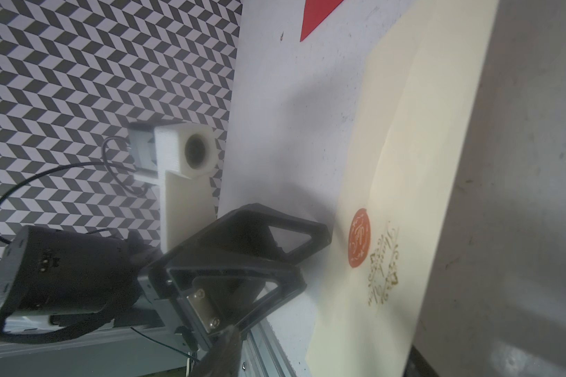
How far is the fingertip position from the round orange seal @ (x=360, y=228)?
Around 6.2 centimetres
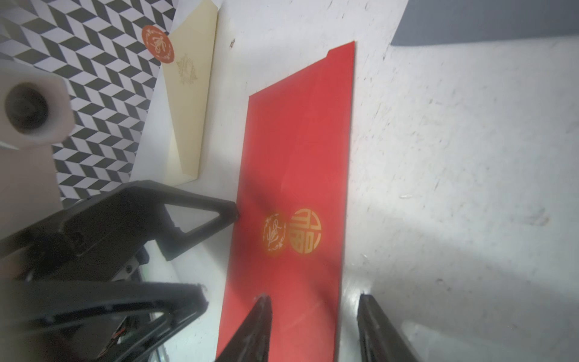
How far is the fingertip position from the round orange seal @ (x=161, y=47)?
Around 25.3 centimetres
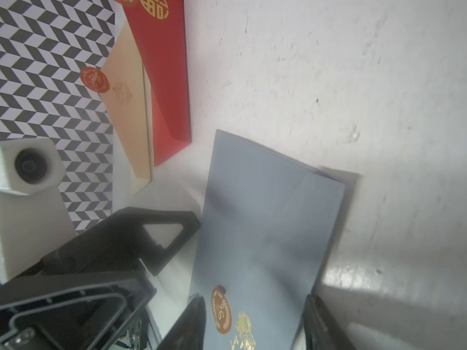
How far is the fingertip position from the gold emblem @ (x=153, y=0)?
Around 21.6 centimetres
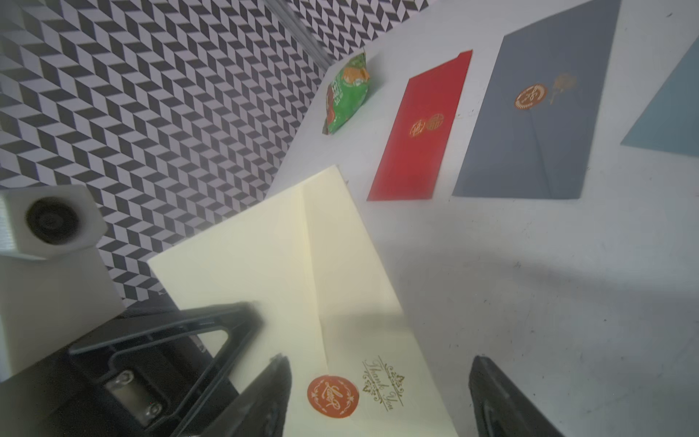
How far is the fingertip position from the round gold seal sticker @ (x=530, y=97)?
Around 28.6 centimetres
